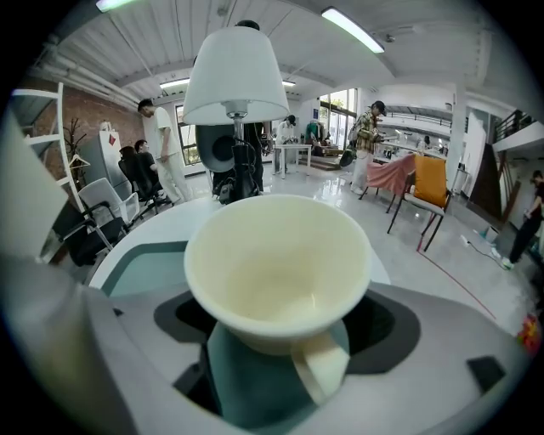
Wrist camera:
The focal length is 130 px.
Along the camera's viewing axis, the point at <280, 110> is 0.20 meters out.
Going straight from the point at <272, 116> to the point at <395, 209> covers 2.22 meters.
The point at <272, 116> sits 0.22 meters from the camera.
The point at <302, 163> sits 4.09 meters from the camera.
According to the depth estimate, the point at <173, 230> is 0.21 meters from the camera.
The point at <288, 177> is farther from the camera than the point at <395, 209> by 1.46 meters.
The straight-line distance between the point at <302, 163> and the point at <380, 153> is 2.39 meters.
